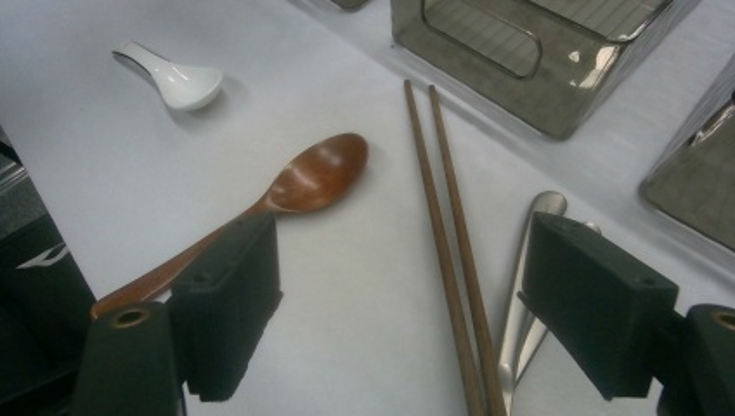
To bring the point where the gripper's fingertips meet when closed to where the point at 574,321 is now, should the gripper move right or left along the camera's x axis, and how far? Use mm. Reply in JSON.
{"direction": "right", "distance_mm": 37}

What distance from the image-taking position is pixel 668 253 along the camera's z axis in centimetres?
19.9

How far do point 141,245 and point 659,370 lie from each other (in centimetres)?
25.2

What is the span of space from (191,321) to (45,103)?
33.5 centimetres

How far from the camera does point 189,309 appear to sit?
0.066m

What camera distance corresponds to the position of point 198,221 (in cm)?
23.5

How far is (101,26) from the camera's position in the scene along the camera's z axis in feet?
1.089

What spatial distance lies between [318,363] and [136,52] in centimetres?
27.7

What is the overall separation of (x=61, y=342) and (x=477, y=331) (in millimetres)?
272

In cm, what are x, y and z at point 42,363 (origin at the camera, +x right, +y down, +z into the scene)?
(-20.8, 9.9, 24.0)

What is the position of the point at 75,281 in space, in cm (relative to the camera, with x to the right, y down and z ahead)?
(-22.2, 5.6, 28.4)

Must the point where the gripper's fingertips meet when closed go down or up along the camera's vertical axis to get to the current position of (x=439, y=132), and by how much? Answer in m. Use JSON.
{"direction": "up", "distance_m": 0.055}

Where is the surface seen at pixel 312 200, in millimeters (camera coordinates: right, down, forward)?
(-31, -5, 218)

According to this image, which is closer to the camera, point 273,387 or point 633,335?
point 633,335

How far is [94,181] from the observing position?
0.841 feet

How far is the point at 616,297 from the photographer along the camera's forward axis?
72mm

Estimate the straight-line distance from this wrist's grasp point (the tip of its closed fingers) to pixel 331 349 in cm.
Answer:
10.8

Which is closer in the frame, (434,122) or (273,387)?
(273,387)

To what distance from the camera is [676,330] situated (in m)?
0.066

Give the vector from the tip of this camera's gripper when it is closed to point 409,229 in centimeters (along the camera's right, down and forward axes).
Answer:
(1.6, 0.6, 10.7)

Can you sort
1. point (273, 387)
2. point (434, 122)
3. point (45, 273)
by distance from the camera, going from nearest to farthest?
point (273, 387), point (434, 122), point (45, 273)

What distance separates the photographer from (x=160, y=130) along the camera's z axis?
0.271 m

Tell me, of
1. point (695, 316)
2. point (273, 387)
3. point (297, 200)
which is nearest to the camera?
point (695, 316)

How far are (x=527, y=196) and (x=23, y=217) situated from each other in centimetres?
135.7

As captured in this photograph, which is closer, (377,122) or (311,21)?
(377,122)

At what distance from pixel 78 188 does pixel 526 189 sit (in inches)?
11.53

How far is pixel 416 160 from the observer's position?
240mm
